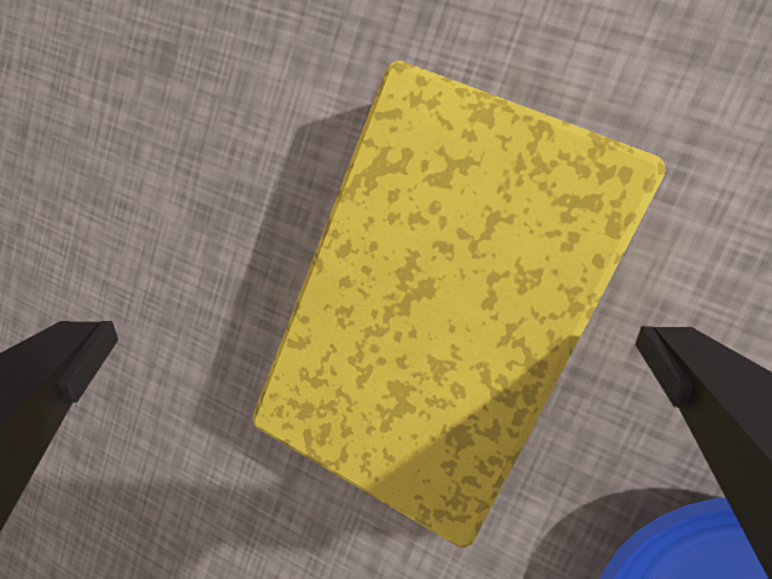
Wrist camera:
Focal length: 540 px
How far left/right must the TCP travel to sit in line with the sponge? Probably 0.017 meters to the right.
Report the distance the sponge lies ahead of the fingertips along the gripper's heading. It's 0.021 meters.
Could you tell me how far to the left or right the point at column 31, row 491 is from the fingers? Best guess: 0.140 meters to the left.
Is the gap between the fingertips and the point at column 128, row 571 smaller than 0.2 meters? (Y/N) Y
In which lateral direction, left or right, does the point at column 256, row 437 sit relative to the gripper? Left, no doubt.
